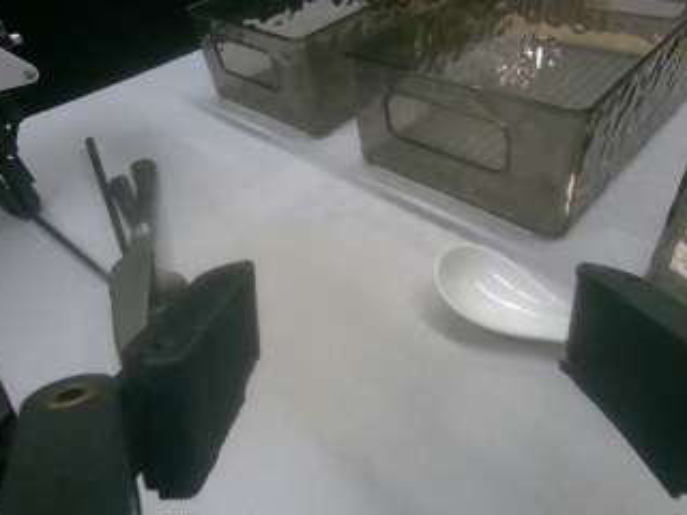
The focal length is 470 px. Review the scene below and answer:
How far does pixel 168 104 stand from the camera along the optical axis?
0.45m

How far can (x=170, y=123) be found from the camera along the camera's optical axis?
420mm

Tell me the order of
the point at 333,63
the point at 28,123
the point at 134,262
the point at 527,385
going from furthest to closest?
the point at 28,123
the point at 333,63
the point at 134,262
the point at 527,385

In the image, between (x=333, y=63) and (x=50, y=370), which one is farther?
(x=333, y=63)

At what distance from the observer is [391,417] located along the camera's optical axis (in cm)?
19.3

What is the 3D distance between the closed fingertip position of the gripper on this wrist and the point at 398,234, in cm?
16.2

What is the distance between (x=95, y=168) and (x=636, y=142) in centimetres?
38.7

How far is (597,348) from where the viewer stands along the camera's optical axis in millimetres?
87

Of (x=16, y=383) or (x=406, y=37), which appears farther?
(x=406, y=37)

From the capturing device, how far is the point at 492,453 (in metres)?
0.17

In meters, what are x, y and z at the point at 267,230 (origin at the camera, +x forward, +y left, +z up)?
(0.293, 0.047, 0.017)

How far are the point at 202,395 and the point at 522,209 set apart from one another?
0.22m

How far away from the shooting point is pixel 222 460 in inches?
7.54

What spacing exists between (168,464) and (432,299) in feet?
0.59

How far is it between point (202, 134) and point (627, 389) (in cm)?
38.1

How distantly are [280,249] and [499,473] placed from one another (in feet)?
0.55

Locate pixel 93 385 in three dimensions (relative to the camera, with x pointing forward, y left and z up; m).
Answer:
(0.066, 0.034, -0.018)

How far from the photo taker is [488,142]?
0.25 m

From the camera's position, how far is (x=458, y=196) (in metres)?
0.28

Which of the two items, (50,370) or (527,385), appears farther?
(50,370)

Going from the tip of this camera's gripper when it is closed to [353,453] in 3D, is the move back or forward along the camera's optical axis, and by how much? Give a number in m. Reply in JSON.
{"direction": "forward", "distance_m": 0.073}

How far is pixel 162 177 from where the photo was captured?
35.7 cm

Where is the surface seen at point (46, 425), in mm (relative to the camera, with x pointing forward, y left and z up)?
(58, 36, -20)

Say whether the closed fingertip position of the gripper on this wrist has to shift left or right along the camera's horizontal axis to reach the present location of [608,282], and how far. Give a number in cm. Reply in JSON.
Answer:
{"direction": "right", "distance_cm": 3.4}

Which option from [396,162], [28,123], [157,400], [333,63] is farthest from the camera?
[28,123]

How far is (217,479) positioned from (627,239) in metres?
0.23

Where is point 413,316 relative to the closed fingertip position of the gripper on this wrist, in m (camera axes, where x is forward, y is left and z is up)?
(0.116, -0.019, -0.022)
